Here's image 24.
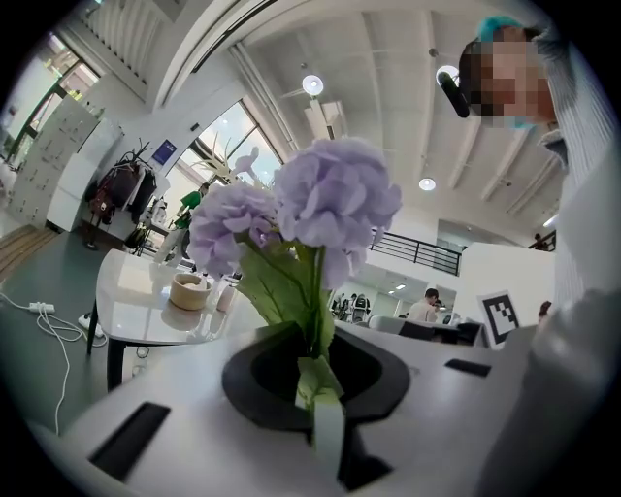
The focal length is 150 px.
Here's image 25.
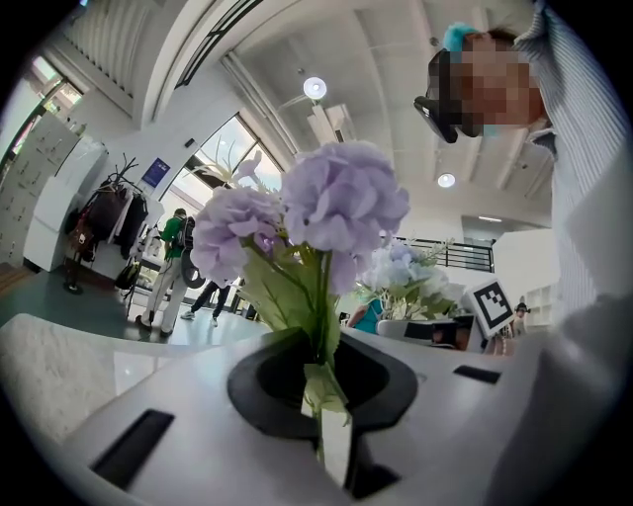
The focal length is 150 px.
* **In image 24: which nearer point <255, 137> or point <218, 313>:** point <218, 313>
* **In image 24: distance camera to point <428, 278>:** 4.0 m
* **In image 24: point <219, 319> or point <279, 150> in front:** point <219, 319>
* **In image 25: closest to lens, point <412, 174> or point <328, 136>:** point <328, 136>
